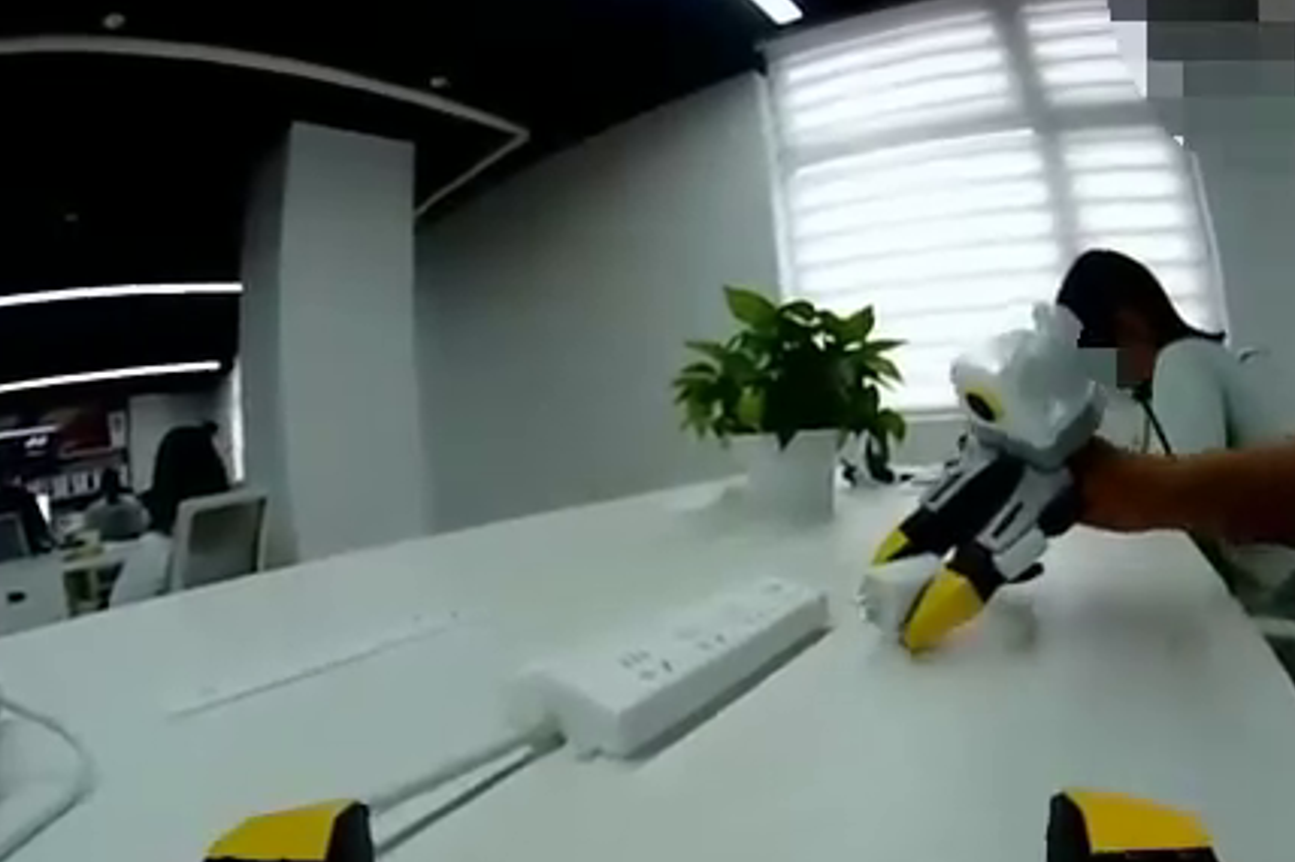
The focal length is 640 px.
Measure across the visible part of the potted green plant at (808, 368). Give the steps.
Physical span ≈ 30.1 cm
Edge pixels: (737, 443), (867, 308)
Apparent span = sqrt((867 - 737)^2 + (443 - 308)^2) = 187 px
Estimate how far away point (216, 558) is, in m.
1.397
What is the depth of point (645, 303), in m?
2.806
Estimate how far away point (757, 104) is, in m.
2.362
